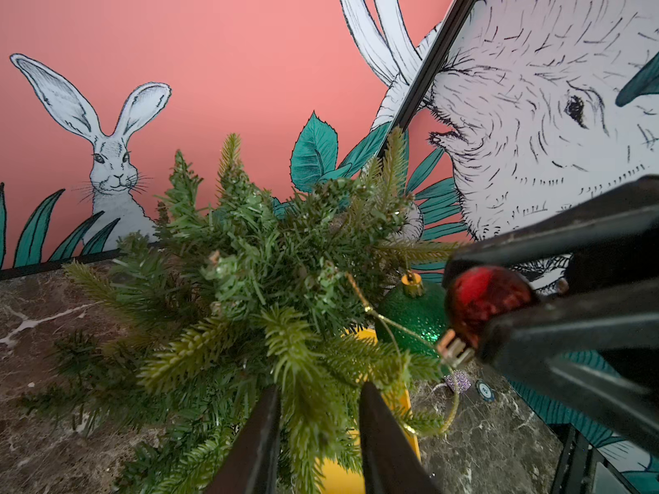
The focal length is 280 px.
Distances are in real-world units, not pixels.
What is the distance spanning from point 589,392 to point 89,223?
63.5 centimetres

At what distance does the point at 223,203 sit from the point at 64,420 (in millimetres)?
382

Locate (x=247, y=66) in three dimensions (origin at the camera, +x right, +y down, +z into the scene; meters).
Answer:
(-0.140, -0.288, 0.458)

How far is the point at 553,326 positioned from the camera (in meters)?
0.076

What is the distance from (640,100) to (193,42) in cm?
72.0

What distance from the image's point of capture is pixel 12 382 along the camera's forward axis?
327mm

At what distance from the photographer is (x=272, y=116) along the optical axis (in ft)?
1.797

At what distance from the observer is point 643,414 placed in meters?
0.082

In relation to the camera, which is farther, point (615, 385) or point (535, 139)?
point (535, 139)

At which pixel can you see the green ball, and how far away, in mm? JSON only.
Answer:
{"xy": [407, 318], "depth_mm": 167}

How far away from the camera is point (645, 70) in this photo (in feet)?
1.518

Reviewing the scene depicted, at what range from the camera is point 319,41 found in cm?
50.4

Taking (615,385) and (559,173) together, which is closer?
(615,385)

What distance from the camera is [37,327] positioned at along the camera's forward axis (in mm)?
373

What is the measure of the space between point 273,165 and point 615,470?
93.6 centimetres

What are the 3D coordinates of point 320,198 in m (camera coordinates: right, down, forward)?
(-0.006, -0.025, 0.152)

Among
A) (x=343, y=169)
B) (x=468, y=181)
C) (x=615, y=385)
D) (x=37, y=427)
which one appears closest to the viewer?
(x=615, y=385)

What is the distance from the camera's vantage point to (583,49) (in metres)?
0.507
